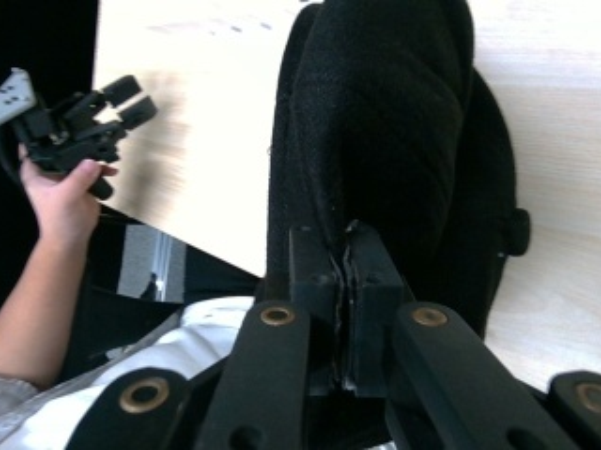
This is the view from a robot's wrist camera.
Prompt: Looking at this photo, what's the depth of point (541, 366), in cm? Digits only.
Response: 25.9

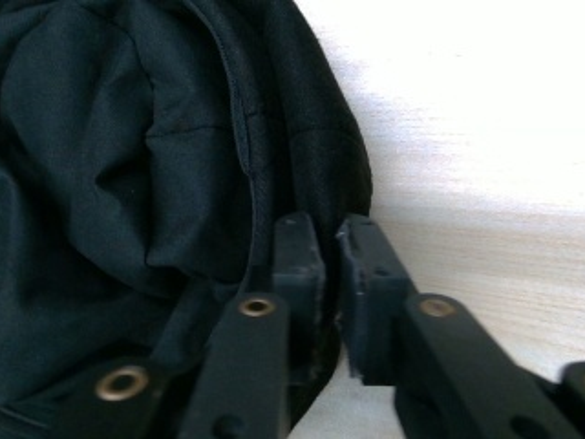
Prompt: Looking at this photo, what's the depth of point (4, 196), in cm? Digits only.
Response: 16.1

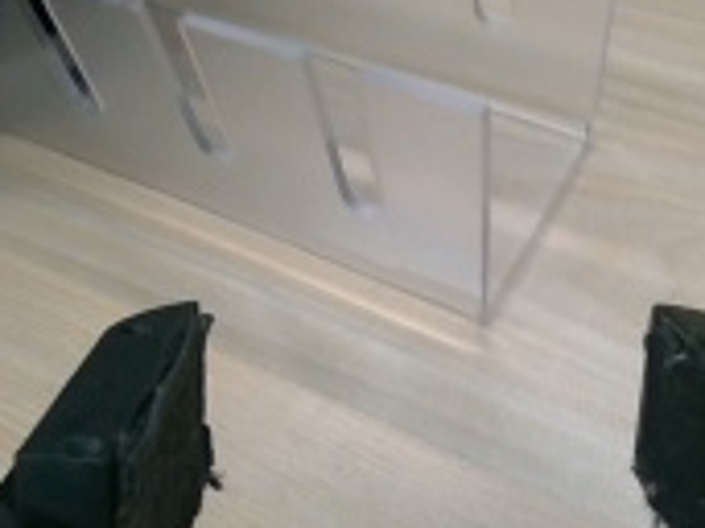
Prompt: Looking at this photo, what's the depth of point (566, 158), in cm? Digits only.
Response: 23.4

